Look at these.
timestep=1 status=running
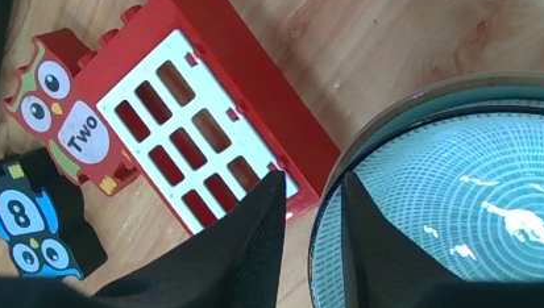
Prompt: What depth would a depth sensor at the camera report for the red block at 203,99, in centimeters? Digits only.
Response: 20.8

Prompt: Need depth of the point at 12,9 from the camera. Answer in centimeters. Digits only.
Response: 27.8

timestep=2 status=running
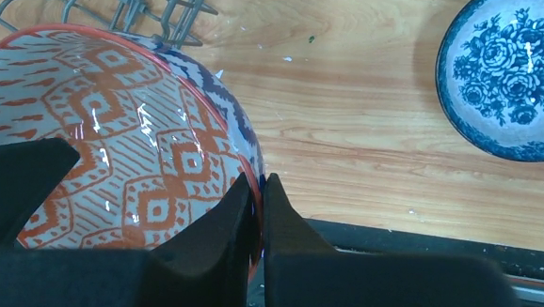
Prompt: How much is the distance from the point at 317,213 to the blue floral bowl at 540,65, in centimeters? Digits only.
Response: 20.7

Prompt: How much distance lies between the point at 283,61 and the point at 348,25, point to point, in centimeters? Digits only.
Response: 6.1

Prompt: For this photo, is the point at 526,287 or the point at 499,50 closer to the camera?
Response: point at 499,50

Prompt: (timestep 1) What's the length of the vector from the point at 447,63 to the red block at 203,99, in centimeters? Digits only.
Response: 8.9

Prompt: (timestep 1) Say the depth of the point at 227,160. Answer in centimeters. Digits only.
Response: 21.5

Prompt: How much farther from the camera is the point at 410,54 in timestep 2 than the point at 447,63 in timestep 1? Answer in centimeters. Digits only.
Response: 11.6

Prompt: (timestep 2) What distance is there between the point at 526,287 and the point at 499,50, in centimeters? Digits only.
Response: 20.0

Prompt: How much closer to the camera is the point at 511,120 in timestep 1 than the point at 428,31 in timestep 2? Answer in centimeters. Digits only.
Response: 17.5

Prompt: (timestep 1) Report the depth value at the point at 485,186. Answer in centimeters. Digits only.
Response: 14.2

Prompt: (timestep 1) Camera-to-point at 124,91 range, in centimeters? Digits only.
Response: 22.4

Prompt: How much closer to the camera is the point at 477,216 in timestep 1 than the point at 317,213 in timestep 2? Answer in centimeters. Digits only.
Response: 21.2

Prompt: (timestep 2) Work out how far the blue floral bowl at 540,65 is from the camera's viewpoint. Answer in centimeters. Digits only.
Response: 28.4

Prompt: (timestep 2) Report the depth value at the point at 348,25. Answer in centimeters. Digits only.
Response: 31.8

